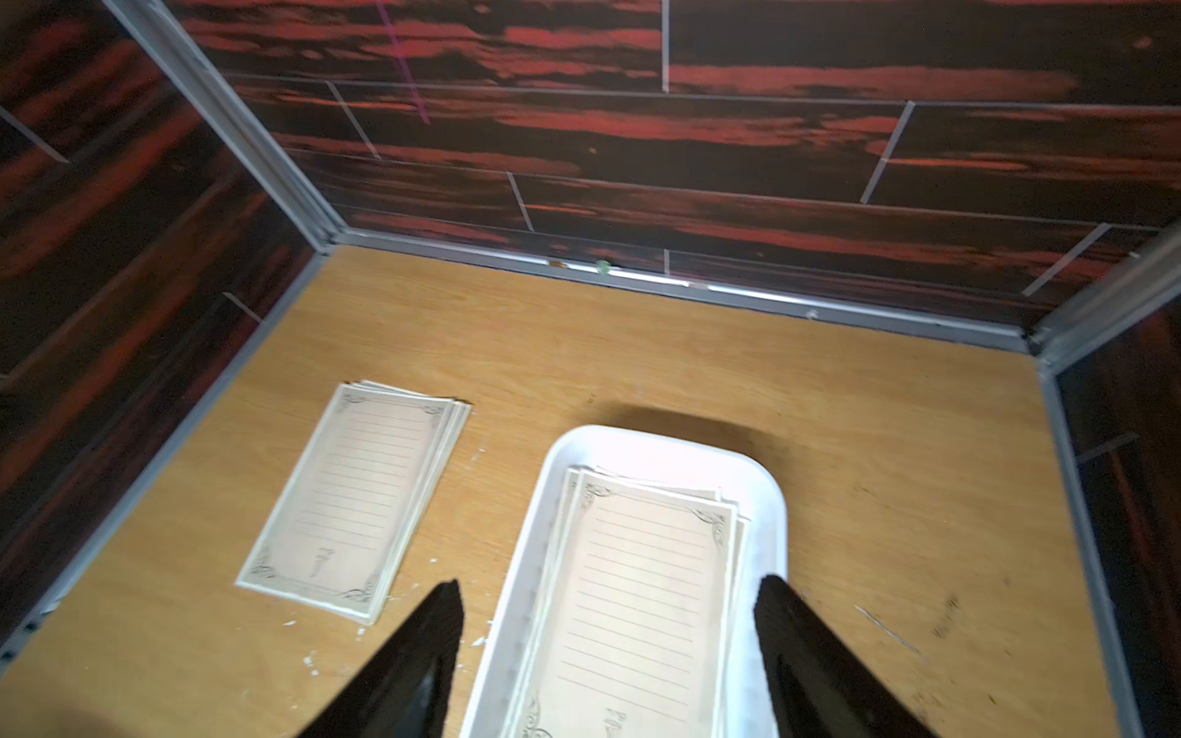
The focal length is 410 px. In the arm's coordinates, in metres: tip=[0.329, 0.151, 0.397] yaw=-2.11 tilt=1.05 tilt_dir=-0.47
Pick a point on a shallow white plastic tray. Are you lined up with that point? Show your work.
Shallow white plastic tray: pixel (620, 452)
Going straight down, the gripper lands at: (645, 647)
Error right in the picture ≈ -0.017 m
Error up in the picture ≈ 0.178 m
Picture right, in the arm's axes = (cos(yaw), sin(yaw)) = (cos(-2.11), sin(-2.11)) = (-0.513, -0.858)
Picture up, in the arm's axes = (-sin(yaw), cos(yaw)) = (0.858, -0.513)
Move = error right × picture right + error up × picture up = -0.017 × (-0.513, -0.858) + 0.178 × (0.858, -0.513) = (0.161, -0.077) m
Target = tip + move = (0.329, 0.151) + (0.161, -0.077) = (0.490, 0.074) m
Length of the move = √(0.161² + (-0.077)²) = 0.178 m
Lined up (within 0.02 m)? 0.178 ≥ 0.02, so no
